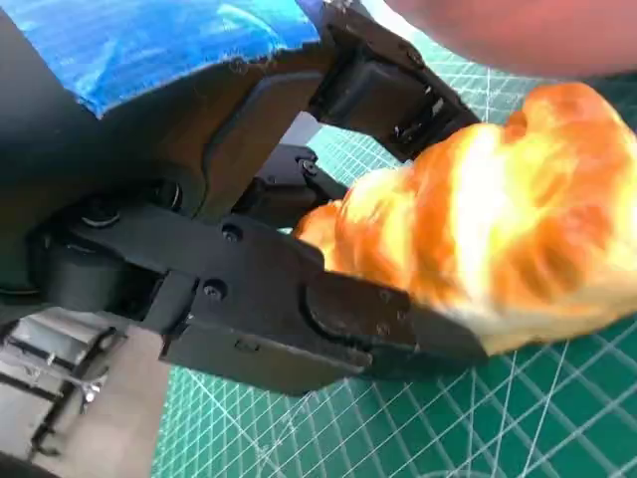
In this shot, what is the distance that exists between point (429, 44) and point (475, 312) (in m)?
0.27

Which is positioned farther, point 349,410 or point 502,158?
point 349,410

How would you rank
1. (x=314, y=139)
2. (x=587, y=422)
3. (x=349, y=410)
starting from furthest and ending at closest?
1. (x=314, y=139)
2. (x=349, y=410)
3. (x=587, y=422)

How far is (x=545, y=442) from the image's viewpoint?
8.6 centimetres

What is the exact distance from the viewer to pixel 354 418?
12.9cm

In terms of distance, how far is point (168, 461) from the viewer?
19.7 centimetres

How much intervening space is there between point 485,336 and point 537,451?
2.7 cm

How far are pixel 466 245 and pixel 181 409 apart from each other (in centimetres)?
19.7

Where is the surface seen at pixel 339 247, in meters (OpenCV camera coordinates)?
(0.007, 0.002, 0.113)

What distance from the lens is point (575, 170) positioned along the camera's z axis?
80mm

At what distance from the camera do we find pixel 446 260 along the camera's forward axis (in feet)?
0.29

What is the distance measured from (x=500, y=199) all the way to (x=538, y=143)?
16 millimetres

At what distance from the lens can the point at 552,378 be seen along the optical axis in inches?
3.65

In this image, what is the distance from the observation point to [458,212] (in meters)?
0.09

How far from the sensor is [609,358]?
87mm

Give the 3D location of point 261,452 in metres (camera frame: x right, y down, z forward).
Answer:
(-0.022, 0.082, 0.151)

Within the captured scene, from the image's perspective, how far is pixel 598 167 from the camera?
0.08 metres

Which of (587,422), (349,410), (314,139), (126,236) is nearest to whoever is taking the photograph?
(126,236)

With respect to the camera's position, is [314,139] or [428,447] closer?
[428,447]

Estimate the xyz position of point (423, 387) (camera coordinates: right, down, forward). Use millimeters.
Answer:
(32, 44, 117)

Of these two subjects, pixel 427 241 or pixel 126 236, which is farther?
pixel 427 241

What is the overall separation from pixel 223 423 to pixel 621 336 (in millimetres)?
160

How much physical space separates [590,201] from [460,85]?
0.17 metres
